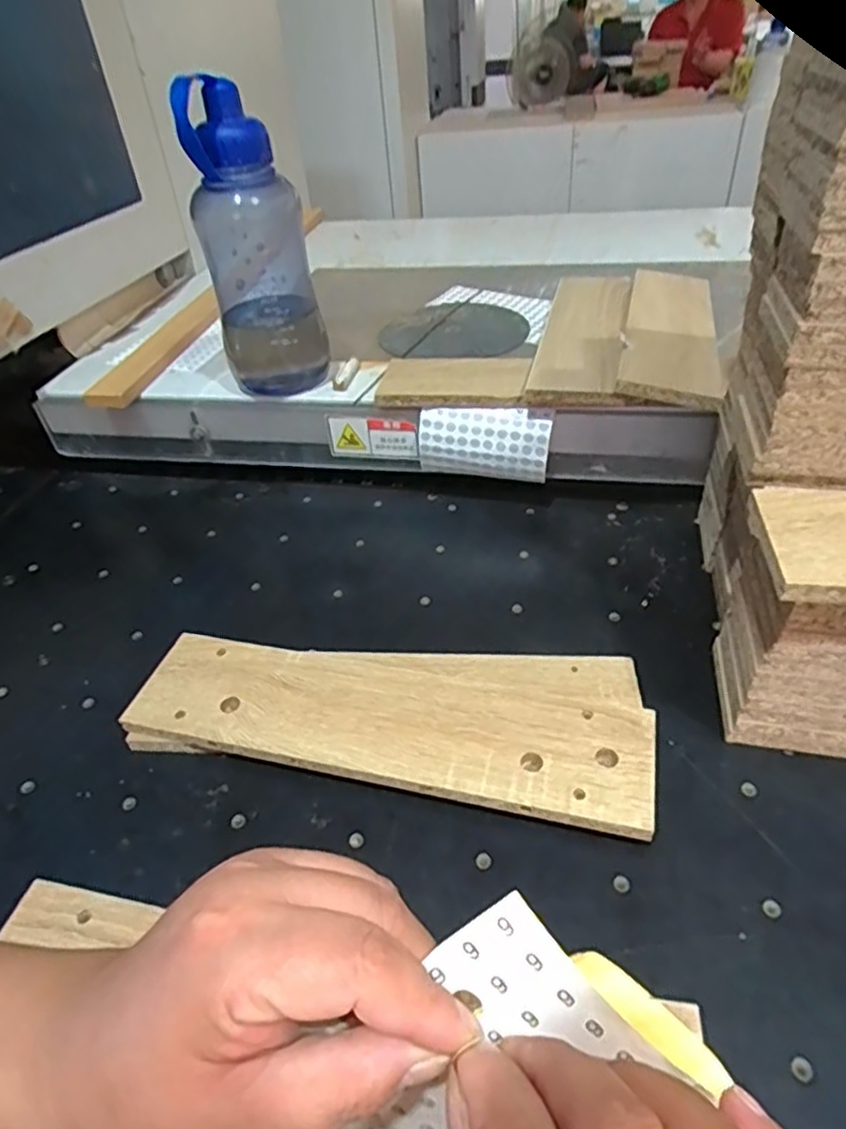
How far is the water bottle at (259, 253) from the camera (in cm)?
67.3
